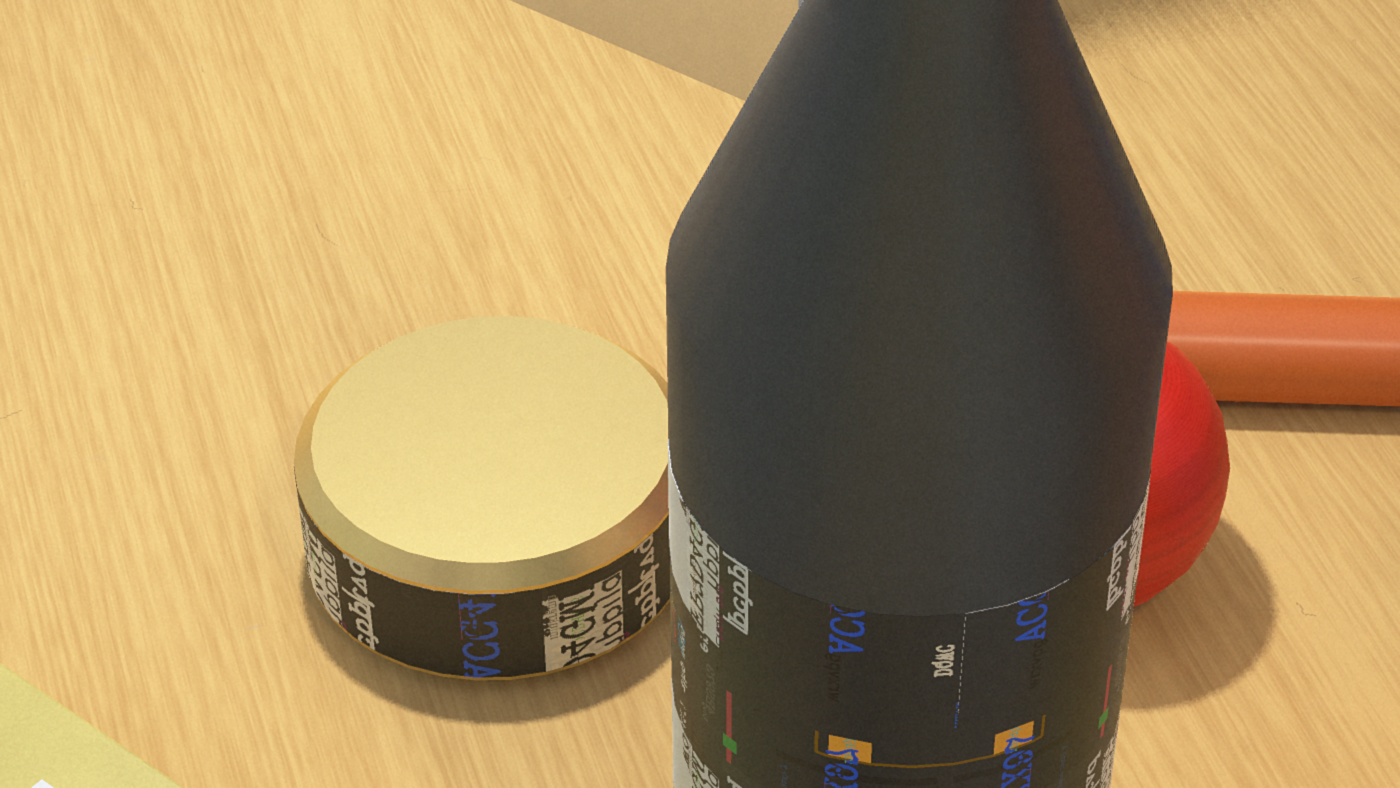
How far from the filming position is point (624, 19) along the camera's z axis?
81.5cm

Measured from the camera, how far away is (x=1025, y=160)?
16.82 inches

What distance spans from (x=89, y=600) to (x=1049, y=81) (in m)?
0.317

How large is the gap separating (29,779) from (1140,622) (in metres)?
0.237

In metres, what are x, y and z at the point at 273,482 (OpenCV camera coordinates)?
(-0.096, 0.020, 0.700)

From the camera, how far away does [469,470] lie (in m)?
0.652

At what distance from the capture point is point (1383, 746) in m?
0.640

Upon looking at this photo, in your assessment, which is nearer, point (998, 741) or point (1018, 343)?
point (1018, 343)

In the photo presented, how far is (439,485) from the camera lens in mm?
648

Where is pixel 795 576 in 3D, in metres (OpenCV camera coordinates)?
(0.014, 0.027, 0.463)

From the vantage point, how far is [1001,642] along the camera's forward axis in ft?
1.536

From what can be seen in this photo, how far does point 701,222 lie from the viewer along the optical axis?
0.454 m

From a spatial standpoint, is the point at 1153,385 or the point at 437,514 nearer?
the point at 1153,385

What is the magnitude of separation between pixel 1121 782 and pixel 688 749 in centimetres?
14.7

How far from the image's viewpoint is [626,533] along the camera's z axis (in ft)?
2.100

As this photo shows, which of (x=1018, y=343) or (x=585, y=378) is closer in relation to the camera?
(x=1018, y=343)

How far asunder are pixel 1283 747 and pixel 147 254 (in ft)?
0.991
